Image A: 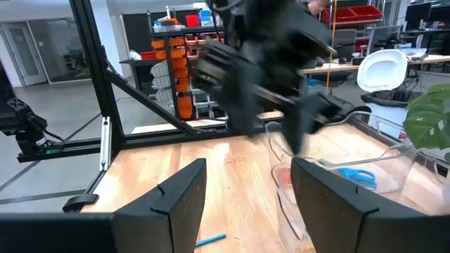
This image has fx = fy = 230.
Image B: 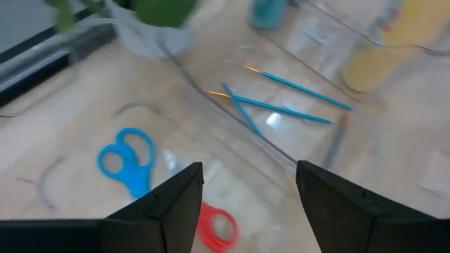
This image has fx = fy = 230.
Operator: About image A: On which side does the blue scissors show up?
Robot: right
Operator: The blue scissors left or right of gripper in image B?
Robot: left
